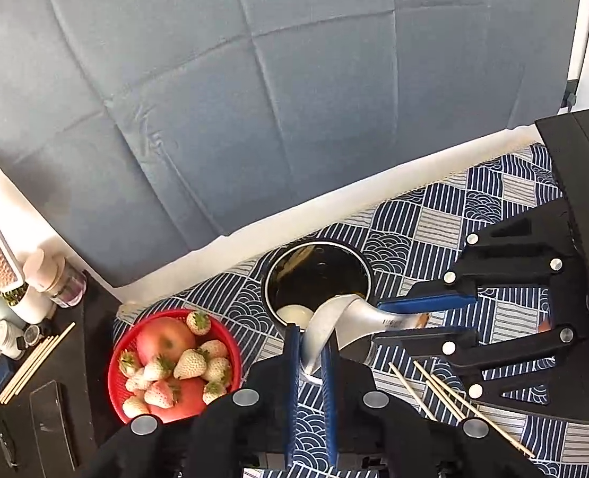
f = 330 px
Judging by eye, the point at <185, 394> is 31.9 centimeters from the camera.
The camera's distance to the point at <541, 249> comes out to 14.0 centimeters.
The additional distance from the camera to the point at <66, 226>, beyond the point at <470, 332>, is 27.1 centimeters.
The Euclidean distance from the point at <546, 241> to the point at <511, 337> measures 31.1 centimeters.
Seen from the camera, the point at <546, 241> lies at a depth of 13.6 centimeters.
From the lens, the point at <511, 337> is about 36.4 centimeters away.
